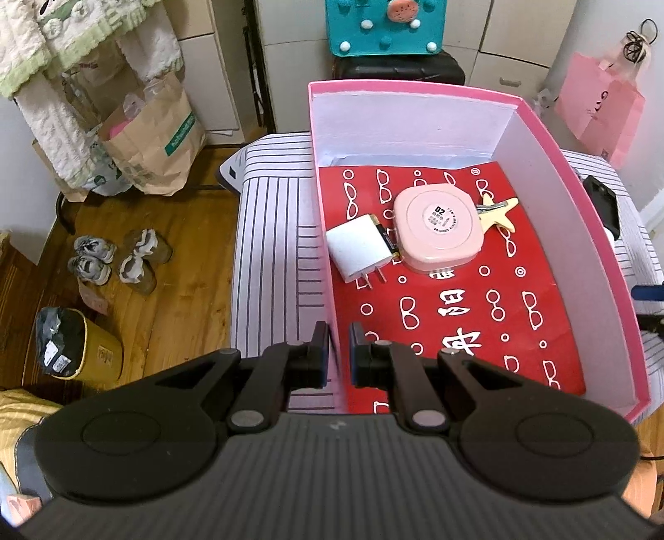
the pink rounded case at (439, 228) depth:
9.6in
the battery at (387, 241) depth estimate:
10.3in
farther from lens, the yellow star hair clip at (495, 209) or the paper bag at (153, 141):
the paper bag
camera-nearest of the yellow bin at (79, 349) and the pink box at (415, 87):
the pink box
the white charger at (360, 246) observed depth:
9.7in
